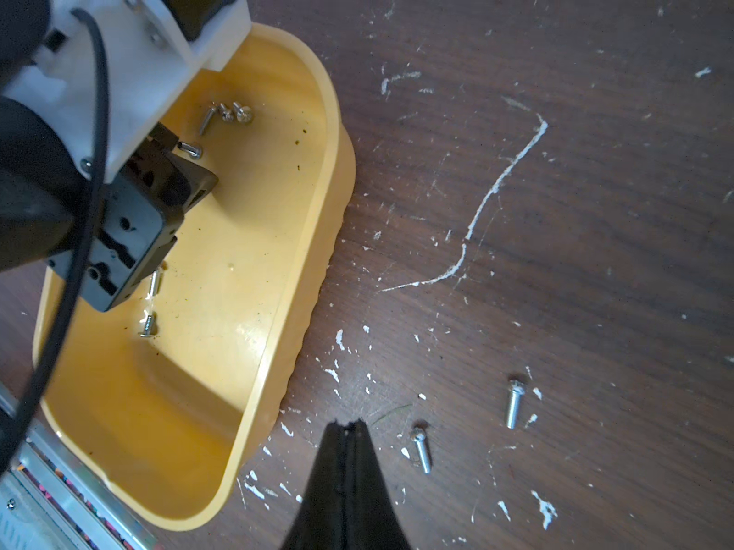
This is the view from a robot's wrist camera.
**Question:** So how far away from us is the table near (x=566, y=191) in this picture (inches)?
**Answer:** 6.6 in

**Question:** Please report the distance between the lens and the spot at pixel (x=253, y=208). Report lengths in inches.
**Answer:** 8.2 in

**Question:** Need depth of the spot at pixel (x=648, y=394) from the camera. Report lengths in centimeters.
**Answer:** 16.3 cm

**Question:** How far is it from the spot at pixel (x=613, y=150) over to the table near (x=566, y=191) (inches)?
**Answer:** 1.0 in

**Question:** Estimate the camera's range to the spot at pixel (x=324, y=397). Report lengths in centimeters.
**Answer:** 20.3 cm

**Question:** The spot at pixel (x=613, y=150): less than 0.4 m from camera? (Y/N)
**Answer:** Y

